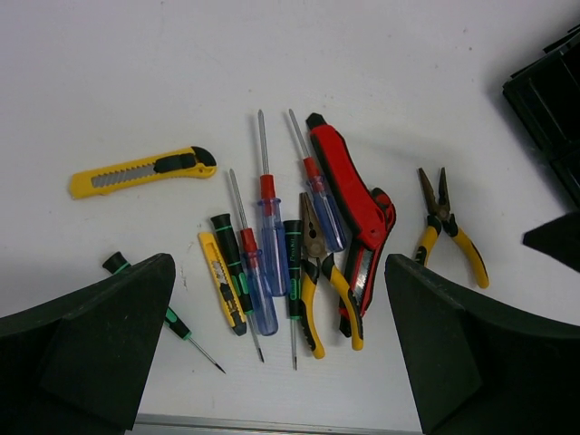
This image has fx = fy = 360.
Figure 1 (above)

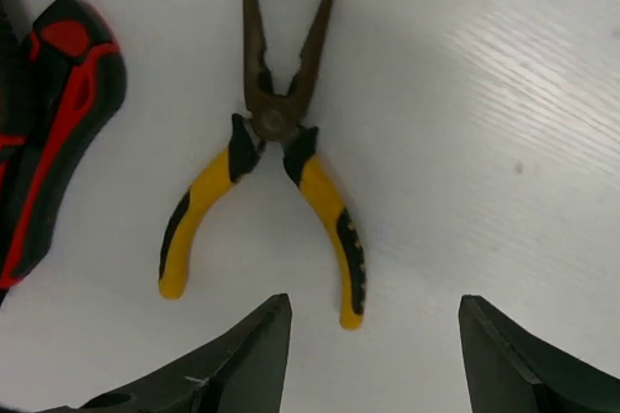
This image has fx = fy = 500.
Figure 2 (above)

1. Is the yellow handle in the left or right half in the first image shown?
right
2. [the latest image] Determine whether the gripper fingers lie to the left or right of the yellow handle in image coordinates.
right
